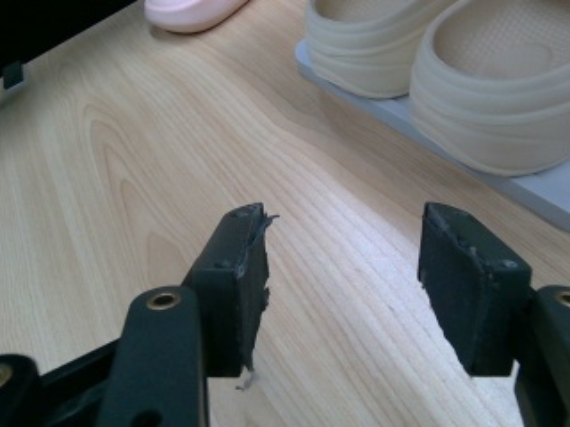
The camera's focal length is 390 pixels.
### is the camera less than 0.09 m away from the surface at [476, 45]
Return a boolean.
false

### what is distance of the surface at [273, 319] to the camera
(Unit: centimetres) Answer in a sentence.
In this image, the depth of the surface at [273, 319] is roughly 19.1 cm.

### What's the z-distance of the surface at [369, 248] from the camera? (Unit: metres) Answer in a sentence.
The z-distance from the camera to the surface at [369, 248] is 0.197 m.

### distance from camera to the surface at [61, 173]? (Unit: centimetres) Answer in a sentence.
The camera is separated from the surface at [61, 173] by 30.7 cm.

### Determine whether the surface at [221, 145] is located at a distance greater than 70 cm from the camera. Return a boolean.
false

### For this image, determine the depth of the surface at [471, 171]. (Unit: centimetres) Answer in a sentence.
The z-distance from the camera to the surface at [471, 171] is 20.2 cm.

